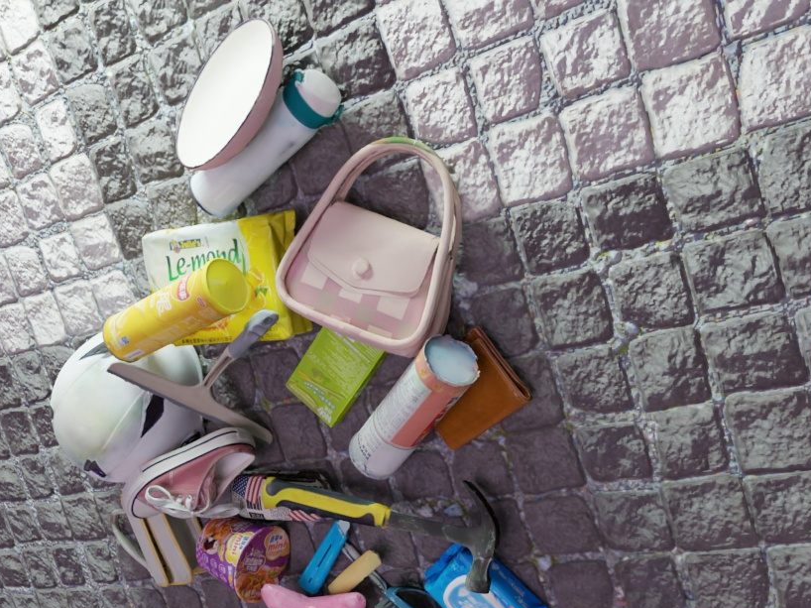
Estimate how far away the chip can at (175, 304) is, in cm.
115.5
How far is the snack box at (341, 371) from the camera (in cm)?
115.3
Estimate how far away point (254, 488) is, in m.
1.23
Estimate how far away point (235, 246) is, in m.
1.15
